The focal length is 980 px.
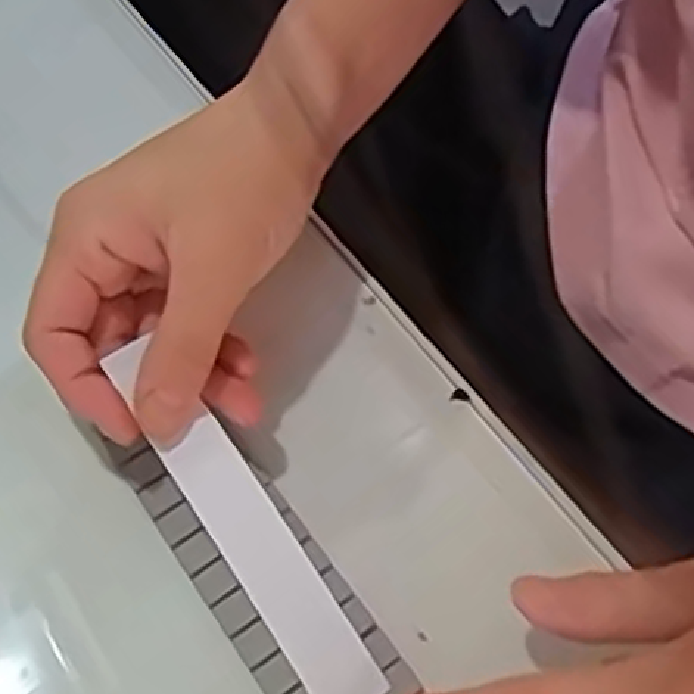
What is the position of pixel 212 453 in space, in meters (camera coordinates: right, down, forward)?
(-0.042, 0.032, 0.303)

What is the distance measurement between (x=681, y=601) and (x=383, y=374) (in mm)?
113

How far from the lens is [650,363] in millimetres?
429

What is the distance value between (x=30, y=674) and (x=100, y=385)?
3.36 inches

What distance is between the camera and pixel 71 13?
0.443 m

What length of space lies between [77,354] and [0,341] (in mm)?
170

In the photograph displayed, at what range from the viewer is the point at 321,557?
1.024 ft

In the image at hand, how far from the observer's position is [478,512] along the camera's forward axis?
332 mm

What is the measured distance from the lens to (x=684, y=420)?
0.442 metres

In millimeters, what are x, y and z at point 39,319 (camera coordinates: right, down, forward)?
(-95, -9, 289)

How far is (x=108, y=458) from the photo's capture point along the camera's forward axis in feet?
1.040

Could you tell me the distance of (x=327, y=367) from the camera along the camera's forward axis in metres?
0.349

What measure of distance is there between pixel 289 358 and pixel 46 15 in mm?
220

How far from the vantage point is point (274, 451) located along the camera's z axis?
0.330 m

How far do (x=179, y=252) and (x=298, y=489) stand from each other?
0.089m

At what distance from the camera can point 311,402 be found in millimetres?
342

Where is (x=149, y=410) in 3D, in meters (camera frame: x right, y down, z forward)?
(-0.060, 0.018, 0.290)

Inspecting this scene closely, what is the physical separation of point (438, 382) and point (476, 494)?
4.1cm
